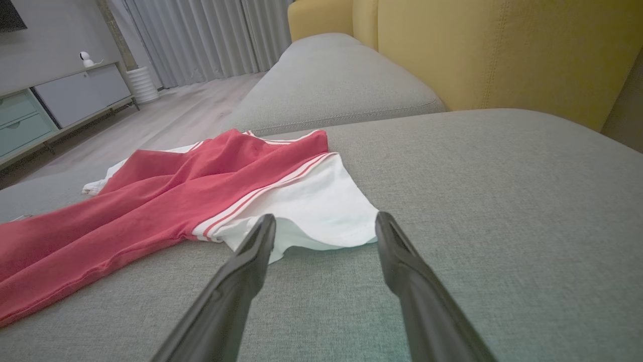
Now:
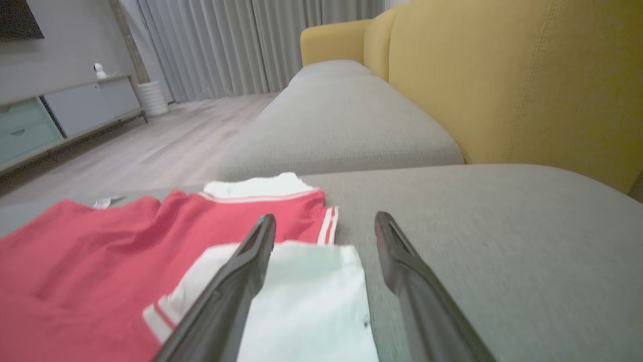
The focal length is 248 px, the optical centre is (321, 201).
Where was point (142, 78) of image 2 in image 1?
[129, 64]
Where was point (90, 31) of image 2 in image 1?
[72, 19]
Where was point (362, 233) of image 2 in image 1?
[351, 159]
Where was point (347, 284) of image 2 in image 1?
[339, 187]
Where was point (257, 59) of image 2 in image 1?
[244, 38]
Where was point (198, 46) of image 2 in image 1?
[183, 28]
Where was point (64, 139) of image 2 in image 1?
[59, 129]
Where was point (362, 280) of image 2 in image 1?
[351, 184]
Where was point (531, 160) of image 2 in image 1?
[505, 107]
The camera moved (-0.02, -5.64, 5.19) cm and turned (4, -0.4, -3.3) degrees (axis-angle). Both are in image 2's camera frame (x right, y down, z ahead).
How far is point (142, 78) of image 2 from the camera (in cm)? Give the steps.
Match in image 1: (129, 64)
Lens distortion: too large to triangulate
Estimated depth ≈ 276.1 cm
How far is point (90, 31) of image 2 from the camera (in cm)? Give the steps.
Match in image 1: (72, 19)
Lens distortion: too large to triangulate
Estimated depth ≈ 227.9 cm
